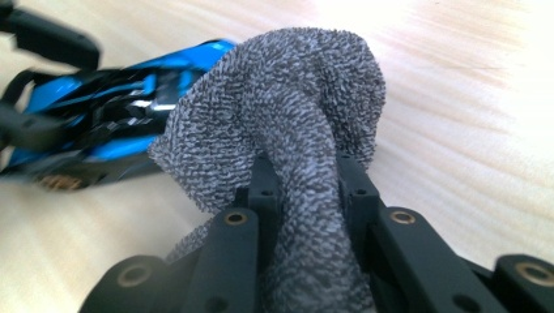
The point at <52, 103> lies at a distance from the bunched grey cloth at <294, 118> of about 14.5 cm.
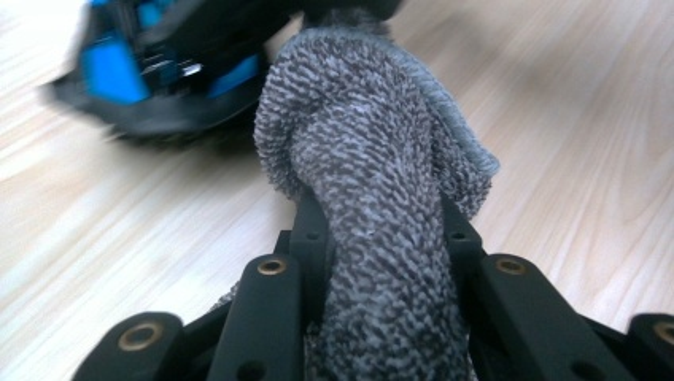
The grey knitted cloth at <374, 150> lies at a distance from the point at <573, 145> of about 14.0 cm.
